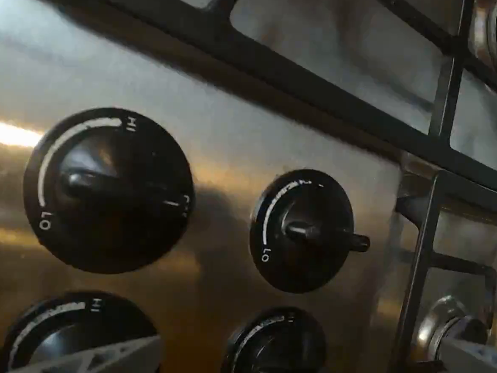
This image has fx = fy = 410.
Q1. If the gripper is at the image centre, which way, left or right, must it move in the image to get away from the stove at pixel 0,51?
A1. right

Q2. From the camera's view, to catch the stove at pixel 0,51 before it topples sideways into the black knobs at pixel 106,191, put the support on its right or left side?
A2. right

